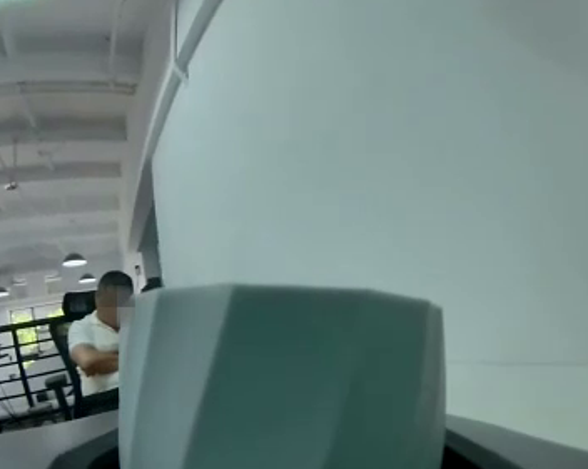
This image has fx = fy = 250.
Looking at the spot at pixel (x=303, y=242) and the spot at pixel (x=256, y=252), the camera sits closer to the spot at pixel (x=303, y=242).
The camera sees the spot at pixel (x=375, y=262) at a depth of 43.6 centimeters.
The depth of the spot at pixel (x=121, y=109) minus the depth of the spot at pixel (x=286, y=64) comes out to 234.2 centimeters.
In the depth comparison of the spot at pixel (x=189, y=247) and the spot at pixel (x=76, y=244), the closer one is the spot at pixel (x=189, y=247).
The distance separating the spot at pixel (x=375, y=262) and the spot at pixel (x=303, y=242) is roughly 19.2 centimeters.
